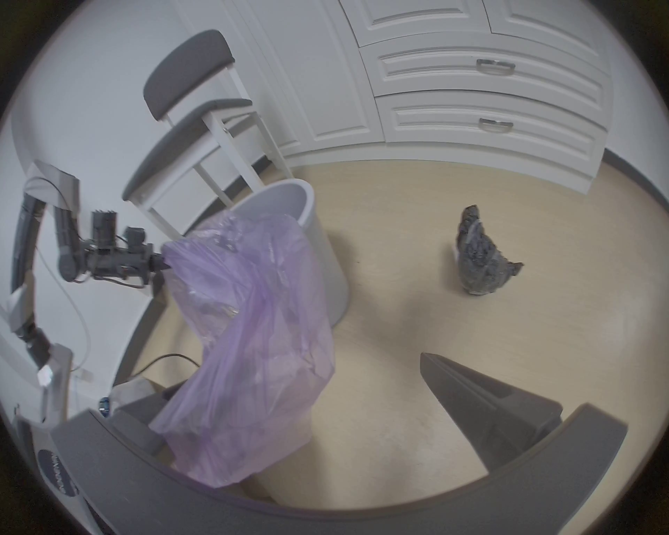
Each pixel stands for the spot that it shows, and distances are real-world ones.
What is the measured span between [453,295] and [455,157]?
548 millimetres

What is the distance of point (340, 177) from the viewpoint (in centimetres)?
73.0

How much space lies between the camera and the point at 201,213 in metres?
0.999

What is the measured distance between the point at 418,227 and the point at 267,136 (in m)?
0.643

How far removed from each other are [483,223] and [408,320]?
32.1cm

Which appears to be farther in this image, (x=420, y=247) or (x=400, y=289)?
(x=420, y=247)

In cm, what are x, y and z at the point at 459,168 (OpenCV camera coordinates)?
(44.5, -36.0, 51.6)

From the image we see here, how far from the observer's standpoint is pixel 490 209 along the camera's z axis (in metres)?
0.381

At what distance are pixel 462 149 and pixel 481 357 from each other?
655mm

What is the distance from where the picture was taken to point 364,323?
1.159ft

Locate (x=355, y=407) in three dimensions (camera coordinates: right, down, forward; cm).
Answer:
(3.5, 24.1, 26.5)

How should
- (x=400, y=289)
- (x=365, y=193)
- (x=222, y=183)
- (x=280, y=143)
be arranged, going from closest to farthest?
(x=400, y=289) < (x=365, y=193) < (x=280, y=143) < (x=222, y=183)

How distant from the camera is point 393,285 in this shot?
1.232ft

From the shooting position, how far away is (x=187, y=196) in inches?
35.70

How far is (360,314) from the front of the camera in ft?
1.206

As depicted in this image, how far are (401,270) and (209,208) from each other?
1256mm

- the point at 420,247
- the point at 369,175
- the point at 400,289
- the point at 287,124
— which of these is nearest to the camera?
the point at 400,289

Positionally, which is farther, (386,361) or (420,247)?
(420,247)

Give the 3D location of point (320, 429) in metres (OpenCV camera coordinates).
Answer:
(-0.026, 0.289, 0.257)

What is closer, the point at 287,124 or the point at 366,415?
the point at 366,415

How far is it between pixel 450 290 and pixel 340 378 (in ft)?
0.894

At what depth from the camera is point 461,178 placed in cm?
48.2

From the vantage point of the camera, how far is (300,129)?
0.745 meters
